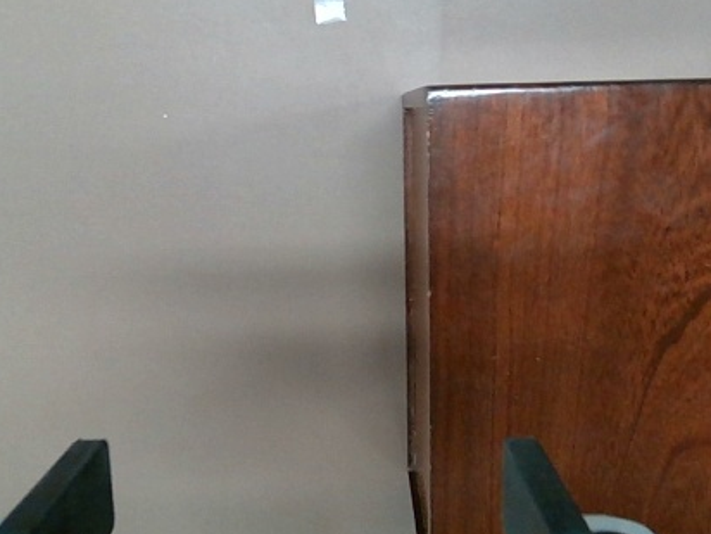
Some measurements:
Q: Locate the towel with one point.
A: Not in view.
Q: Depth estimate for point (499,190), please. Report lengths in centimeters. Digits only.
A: 36.0
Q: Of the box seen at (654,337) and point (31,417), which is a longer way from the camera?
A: point (31,417)
